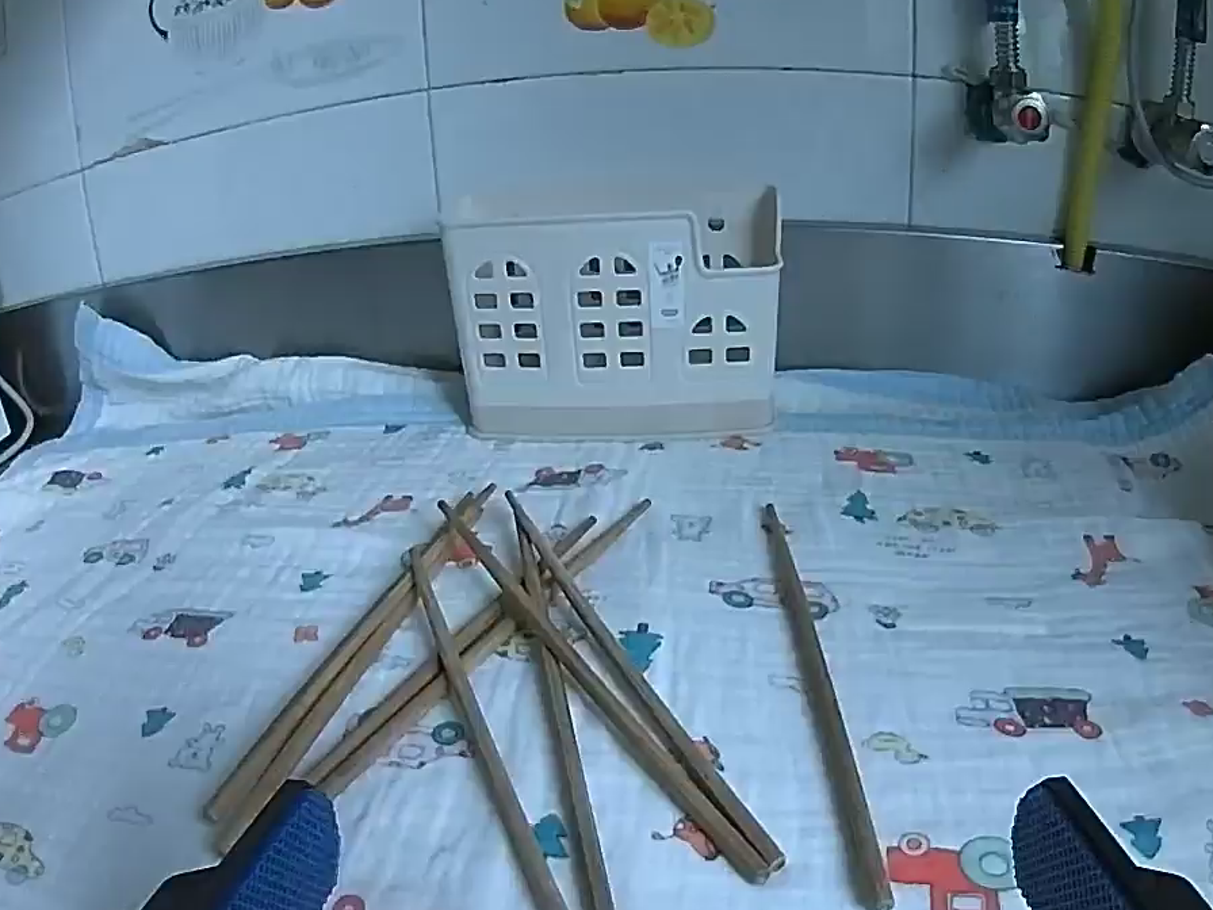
Question: Horizontally in the photo, is the path from the white utensil holder located at (599, 325) to the white printed cloth located at (1043, 588) to the right or to the left?
Answer: Right.

Question: Toward the white utensil holder located at (599, 325) in the image: is the white printed cloth located at (1043, 588) moved up or down?
Answer: Up.

Question: Is the white utensil holder located at (599, 325) narrow enough for the jaws at an opening of 9 centimeters?
Answer: No.

